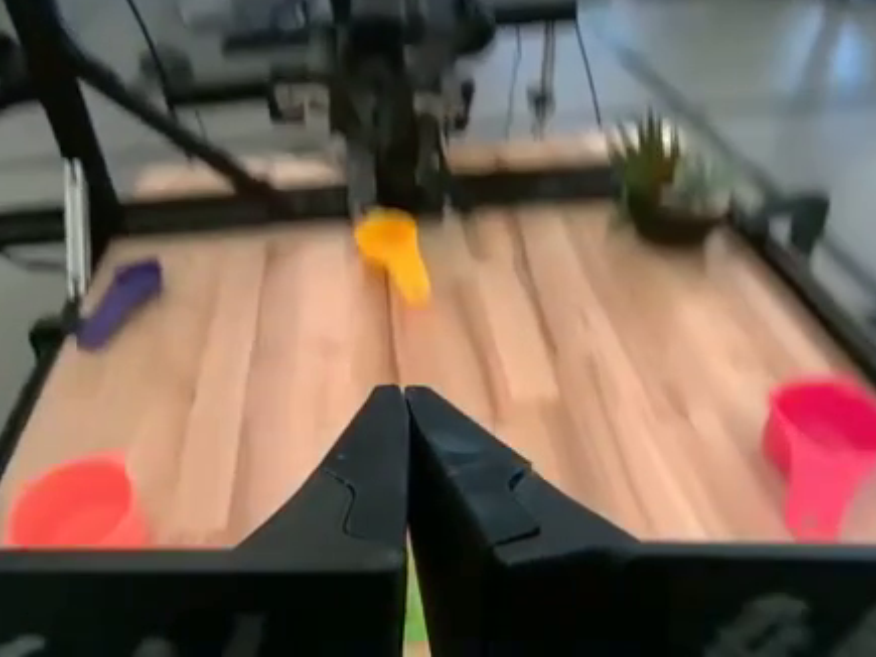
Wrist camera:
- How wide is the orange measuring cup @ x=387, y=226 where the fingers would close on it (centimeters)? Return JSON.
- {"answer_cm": 5.3}
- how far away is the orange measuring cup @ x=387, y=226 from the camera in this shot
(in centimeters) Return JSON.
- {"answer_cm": 73.4}
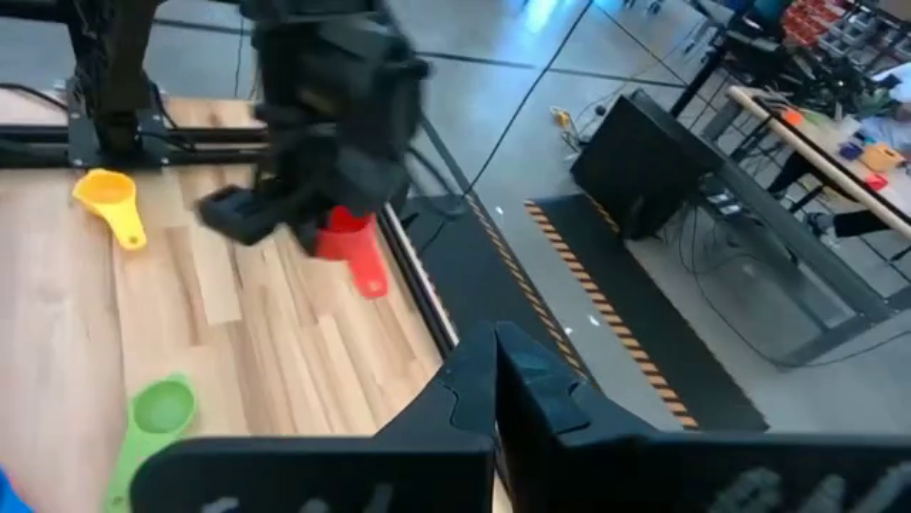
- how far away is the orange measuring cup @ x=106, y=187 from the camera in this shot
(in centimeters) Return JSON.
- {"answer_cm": 64.8}
